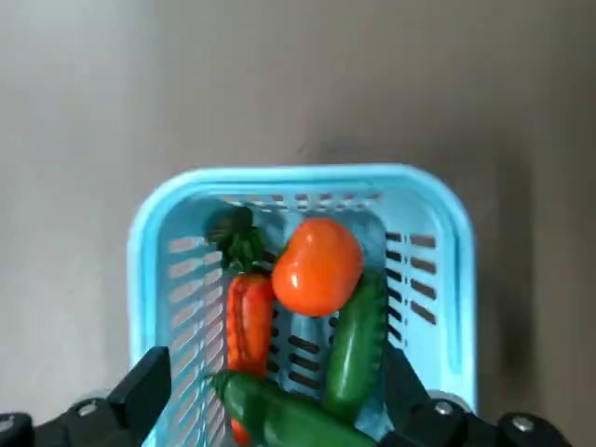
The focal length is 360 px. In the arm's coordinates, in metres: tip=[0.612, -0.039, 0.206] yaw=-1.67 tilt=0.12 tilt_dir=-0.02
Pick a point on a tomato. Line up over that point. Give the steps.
Tomato: pixel (318, 267)
Spot straight below the gripper: (290, 295)
Offset right in the image ≈ 0.021 m
Offset up in the image ≈ 0.022 m
Image right, in the arm's axes = (cos(yaw), sin(yaw)) = (cos(-1.67), sin(-1.67)) = (-0.099, -0.995)
Image up, in the arm's axes = (-sin(yaw), cos(yaw)) = (0.995, -0.099)
Move = offset right × image right + offset up × image up = 0.021 × (-0.099, -0.995) + 0.022 × (0.995, -0.099) = (0.020, -0.023) m
Goal = tip + move = (0.612, -0.039) + (0.020, -0.023) = (0.632, -0.062) m
Length of the move = √(0.020² + (-0.023)²) = 0.030 m
Lined up to begin with (within 0.02 m)? 0.030 ≥ 0.02, so no
